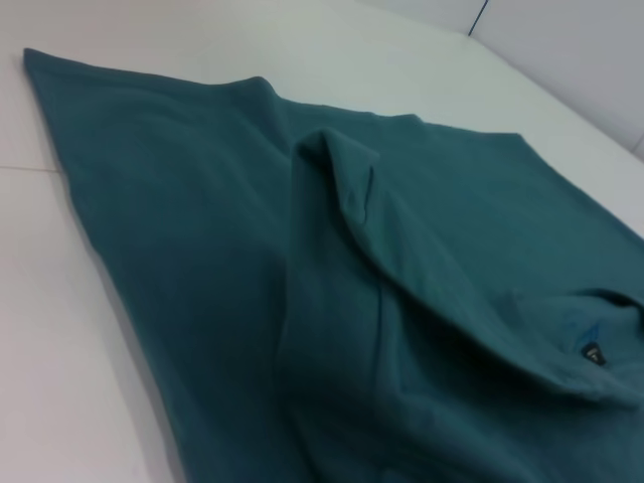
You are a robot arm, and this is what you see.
[request] Is the small black label located at (594, 354) in excess of 9.2 inches from the lens? Yes or no?
[reply] Yes
[request] Is the distance from the camera to the spot at (472, 138) smaller than the distance from the camera to the spot at (368, 392)? Yes or no?
[reply] No
[request] Looking at this photo, is the spot at (579, 312) or the white worktop located at (60, 303) farther from where the picture was taken?
[reply] spot at (579, 312)
[request] Estimate the camera's range to the spot at (456, 42). (in inches) Leave out the unit.
[reply] 41.7
[request] Estimate how far from the lens the spot at (252, 385) is. (in inches) Leave out the unit.
[reply] 10.0
